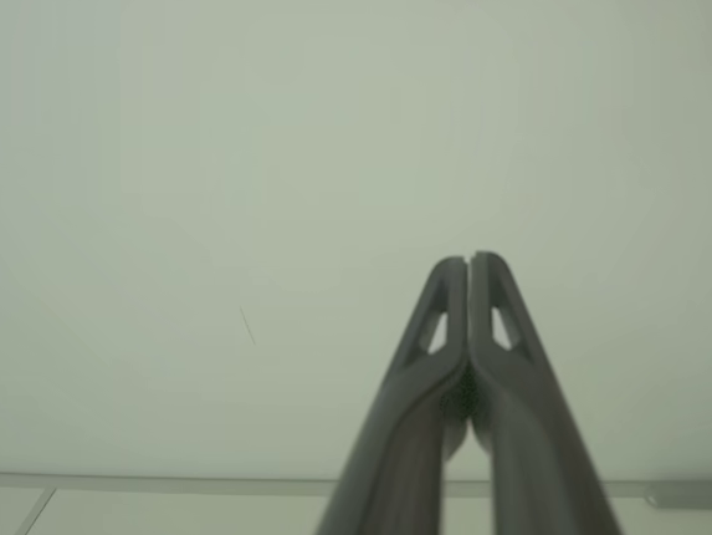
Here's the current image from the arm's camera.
The z-distance from the camera to point x=60, y=227 is 86.6 cm.
The distance of point x=638, y=418 from point x=127, y=203 is about 78.1 cm.
Looking through the camera, point x=661, y=488 is about 93.2 cm away.
Along the camera's viewing axis, point x=127, y=203 is 83.1 cm out.
